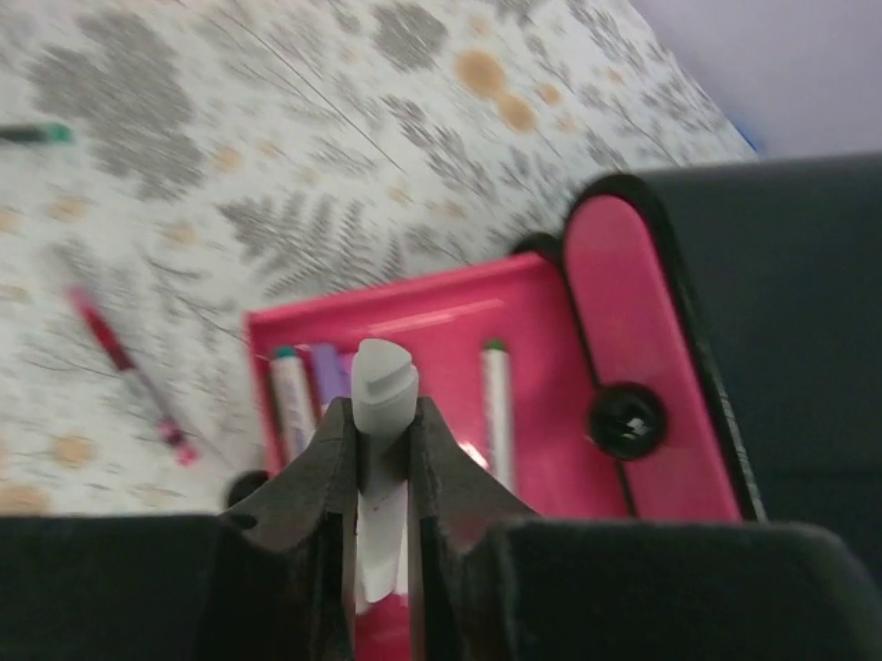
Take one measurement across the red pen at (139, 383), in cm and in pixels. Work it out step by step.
True size ~ 13.7 cm
Endpoints: (53, 255), (191, 461)
Size in pixels = sqrt((191 - 53)**2 + (461 - 255)**2) = 248 px
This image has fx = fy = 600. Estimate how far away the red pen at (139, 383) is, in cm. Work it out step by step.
Distance from the camera = focal length * true size / size in pixels = 600 * 13.7 / 248 = 33.1 cm
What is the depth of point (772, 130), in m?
0.501
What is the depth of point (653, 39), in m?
0.507
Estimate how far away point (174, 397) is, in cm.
32.6
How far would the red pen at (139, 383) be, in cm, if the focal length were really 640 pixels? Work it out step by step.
Distance from the camera = focal length * true size / size in pixels = 640 * 13.7 / 248 = 35.4 cm
